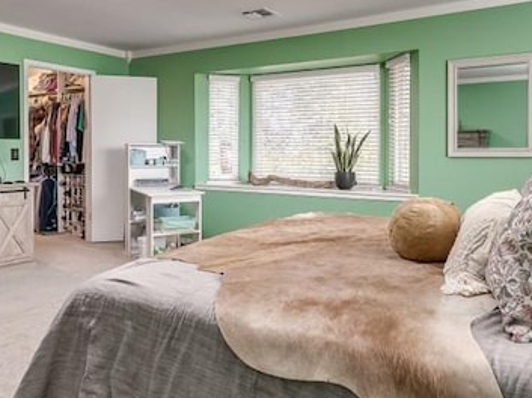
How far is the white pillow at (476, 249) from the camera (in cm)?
152.4
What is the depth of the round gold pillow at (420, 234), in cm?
178.6
